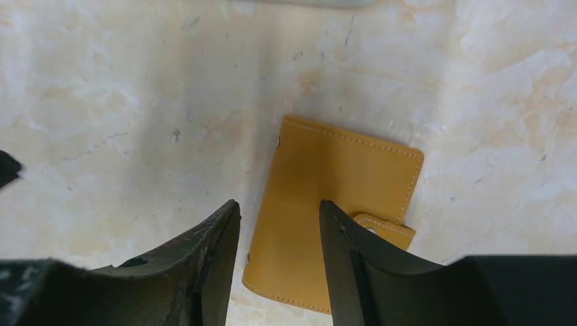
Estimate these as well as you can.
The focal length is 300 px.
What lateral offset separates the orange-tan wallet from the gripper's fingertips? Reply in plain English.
33 mm to the right to line up with the orange-tan wallet.
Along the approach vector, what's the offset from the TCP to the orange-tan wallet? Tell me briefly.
Estimated 21 mm.
